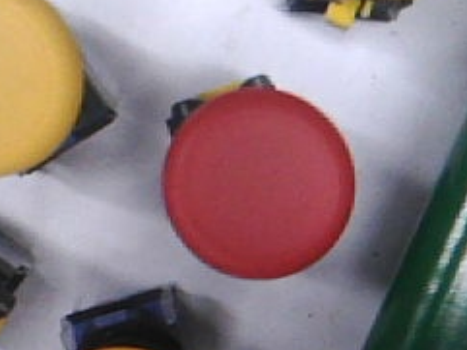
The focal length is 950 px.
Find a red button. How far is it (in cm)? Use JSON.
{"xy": [260, 165], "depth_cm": 18.6}
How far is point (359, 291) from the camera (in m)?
0.270
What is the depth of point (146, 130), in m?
0.255
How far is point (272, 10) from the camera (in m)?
0.252
